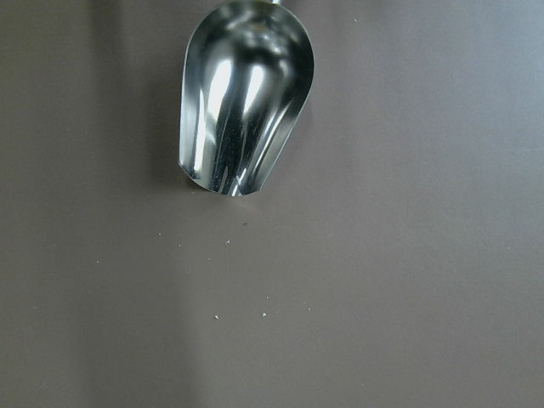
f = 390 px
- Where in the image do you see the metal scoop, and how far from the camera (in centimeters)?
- (245, 94), 31 cm
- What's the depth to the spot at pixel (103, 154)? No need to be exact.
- The camera is 32 cm from the spot at pixel (103, 154).
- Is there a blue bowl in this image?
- no
